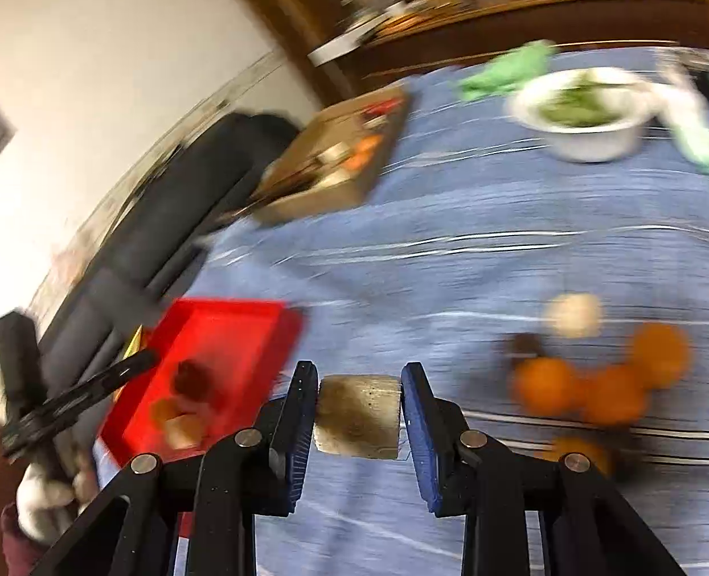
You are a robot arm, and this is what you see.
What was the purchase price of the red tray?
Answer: The purchase price of the red tray cannot be determined from the photo.
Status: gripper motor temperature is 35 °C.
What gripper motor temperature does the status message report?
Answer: 35 °C
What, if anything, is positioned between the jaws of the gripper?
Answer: A pale tan, block-like piece
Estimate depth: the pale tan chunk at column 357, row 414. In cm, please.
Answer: 11.1cm
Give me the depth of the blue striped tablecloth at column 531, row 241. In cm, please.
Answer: 24.4cm
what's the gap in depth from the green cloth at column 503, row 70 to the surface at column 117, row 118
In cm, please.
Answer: 67.9cm
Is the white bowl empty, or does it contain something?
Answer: The white bowl contains something green and leafy-looking.
